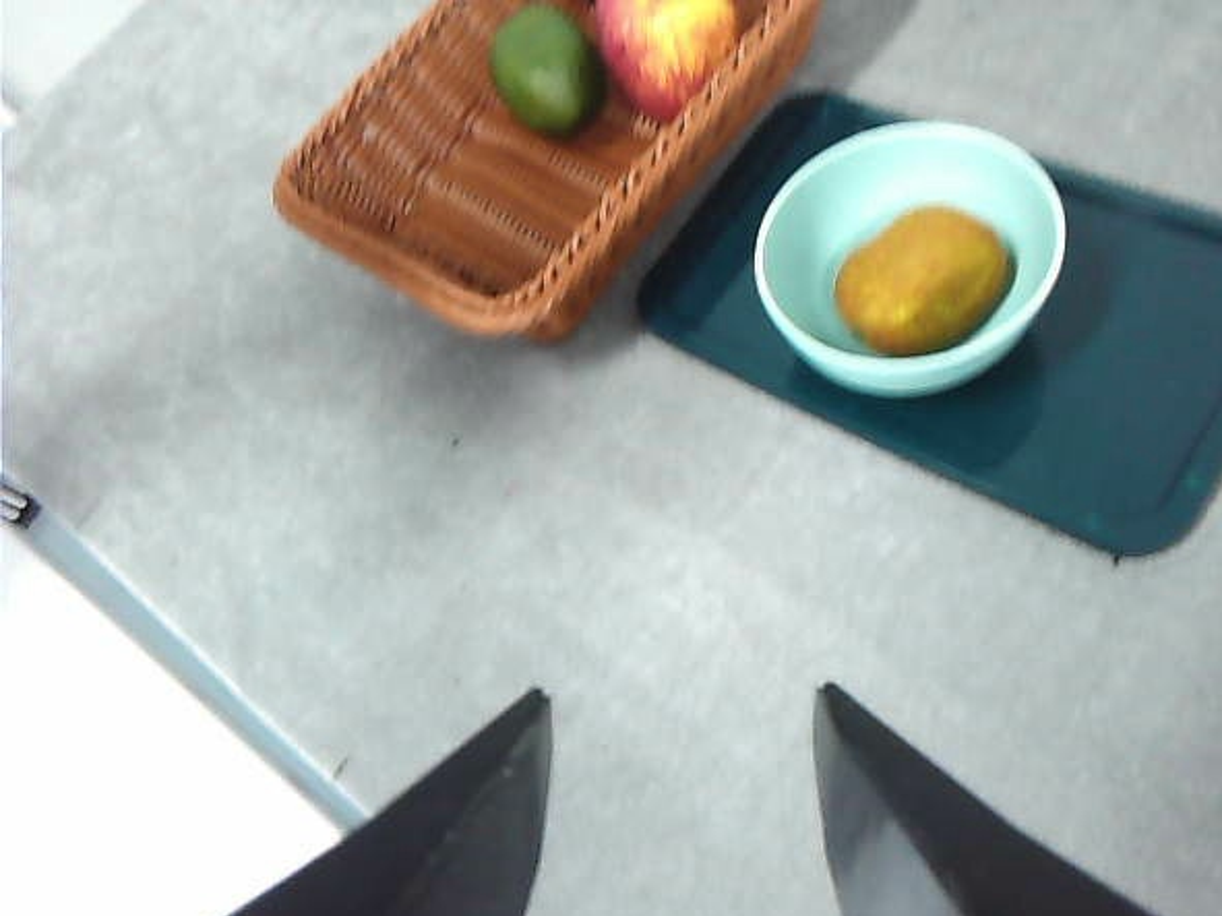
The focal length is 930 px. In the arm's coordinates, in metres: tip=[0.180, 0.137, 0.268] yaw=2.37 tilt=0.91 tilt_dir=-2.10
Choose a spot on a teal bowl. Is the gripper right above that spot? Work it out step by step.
Teal bowl: at (828, 207)
Where the gripper would land: (873, 899)
Error right in the image ≈ 0.012 m, after correcting for the viewing angle (in raw pixels, the point is left of the landing spot)
Error up in the image ≈ 0.278 m
Image right, in the arm's axes = (cos(yaw), sin(yaw)) = (cos(2.37), sin(2.37)) = (-0.717, 0.697)
Image up, in the arm's axes = (-sin(yaw), cos(yaw)) = (-0.697, -0.717)
Move = error right × image right + error up × image up = 0.012 × (-0.717, 0.697) + 0.278 × (-0.697, -0.717) = (-0.202, -0.191) m
Goal = tip + move = (0.180, 0.137) + (-0.202, -0.191) = (-0.022, -0.054) m
Distance to move = √((-0.202)² + (-0.191)²) = 0.278 m
Lined up (within 0.02 m)? 0.278 ≥ 0.02, so no
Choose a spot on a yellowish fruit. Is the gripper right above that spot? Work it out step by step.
Yellowish fruit: at (925, 280)
Where the gripper would land: (873, 899)
Error right in the image ≈ 0.047 m
Error up in the image ≈ 0.223 m
Image right, in the arm's axes = (cos(yaw), sin(yaw)) = (cos(2.37), sin(2.37)) = (-0.717, 0.697)
Image up, in the arm's axes = (-sin(yaw), cos(yaw)) = (-0.697, -0.717)
Move = error right × image right + error up × image up = 0.047 × (-0.717, 0.697) + 0.223 × (-0.697, -0.717) = (-0.189, -0.127) m
Goal = tip + move = (0.180, 0.137) + (-0.189, -0.127) = (-0.009, 0.010) m
Distance to move = √((-0.189)² + (-0.127)²) = 0.228 m
Lined up (within 0.02 m)? 0.228 ≥ 0.02, so no
